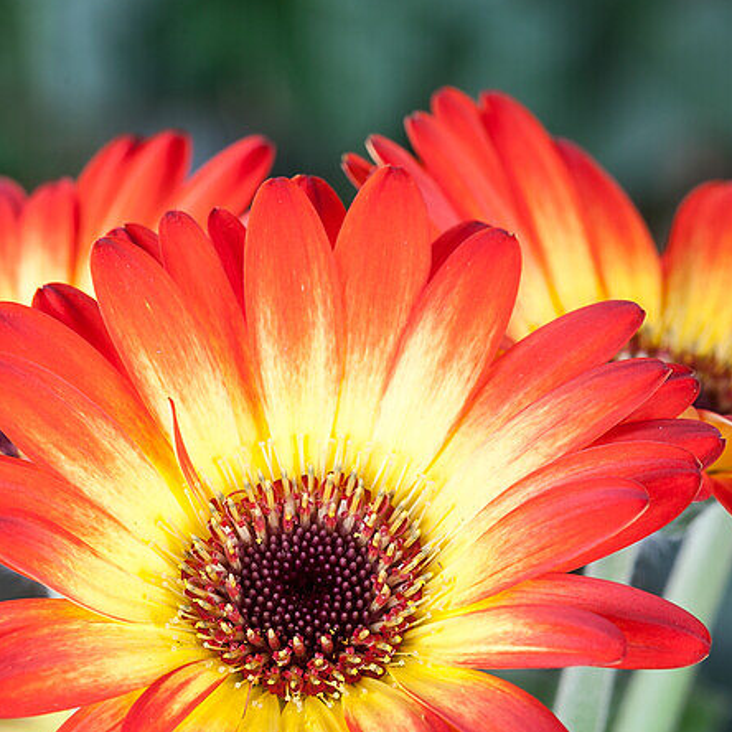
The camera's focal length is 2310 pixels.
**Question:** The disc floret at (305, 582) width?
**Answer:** approximately 0.027 m

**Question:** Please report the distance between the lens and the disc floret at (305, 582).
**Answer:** approximately 0.282 m

